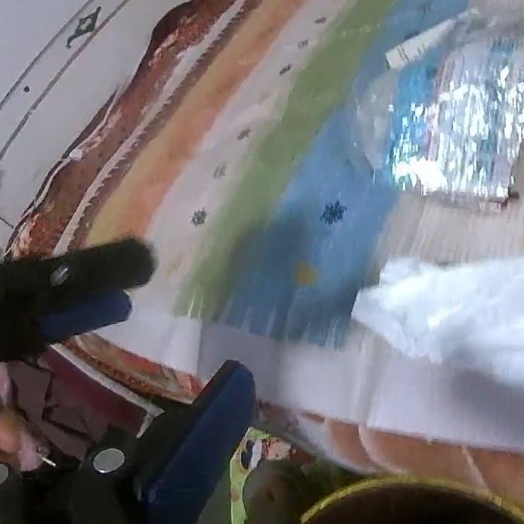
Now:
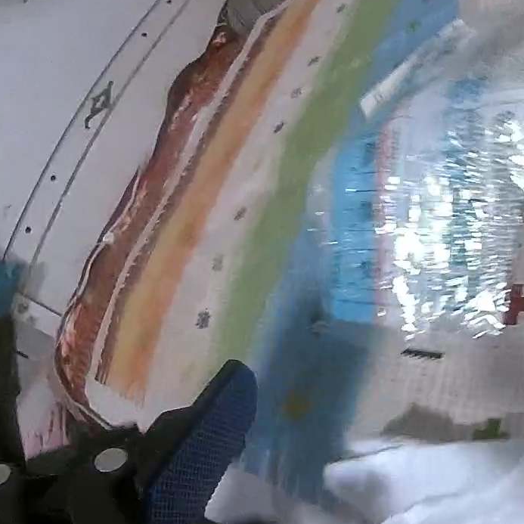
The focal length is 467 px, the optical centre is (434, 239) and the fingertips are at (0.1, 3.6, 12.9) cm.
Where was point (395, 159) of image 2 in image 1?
[449, 81]
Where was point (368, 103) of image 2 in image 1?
[393, 56]
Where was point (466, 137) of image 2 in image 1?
[500, 74]
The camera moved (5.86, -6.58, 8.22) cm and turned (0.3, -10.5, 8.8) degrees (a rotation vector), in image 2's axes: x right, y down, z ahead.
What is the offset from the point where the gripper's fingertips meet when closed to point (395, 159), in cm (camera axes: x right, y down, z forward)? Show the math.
In image 1: (449, 81)
Lens distortion: small
With the camera's turn undone = (449, 81) rotated by (-0.3, 10.5, -8.8) degrees = (511, 74)
Shift in x = 511 - 395 = 116 px
Pixels from centre = 511 - 434 = 77 px
Depth = (focal length × move right - pixels from centre × move ahead) / shift = (467 × 5.86 - 77 × 8.22) / 116 = (2736.62 - 632.94) / 116 = 2103.68 / 116 = 18.1 cm
Right of the camera = (x - centre x) × depth / focal length = (395 - 434) × 18.1 / 467 = -1.5 cm
Down from the camera = (y - centre y) × depth / focal length = (159 - 239) × 18.1 / 467 = -3.1 cm
Offset = (right, down, depth) - fingertips = (-1.5, -3.1, 18.1) - (0.1, 3.6, 12.9) = (-1.6, -6.7, 5.2) cm
Between the fingers? no
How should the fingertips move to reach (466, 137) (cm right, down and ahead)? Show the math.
In image 1: (500, 74)
Lens distortion: small
With the camera's turn undone = (500, 74) rotated by (-0.3, 10.5, -8.8) degrees = (563, 55)
Shift in x = 563 - 466 = 97 px
Pixels from centre = 563 - 434 = 129 px
Depth = (focal length × move right - pixels from centre × move ahead) / shift = (467 × 5.86 - 129 × 8.22) / 97 = (2736.62 - 1060.38) / 97 = 1676.24 / 97 = 17.3 cm
Right of the camera = (x - centre x) × depth / focal length = (466 - 434) × 17.3 / 467 = 1.2 cm
Down from the camera = (y - centre y) × depth / focal length = (137 - 239) × 17.3 / 467 = -3.8 cm
Offset = (right, down, depth) - fingertips = (1.2, -3.8, 17.3) - (0.1, 3.6, 12.9) = (1.1, -7.4, 4.4) cm
Between the fingers? no
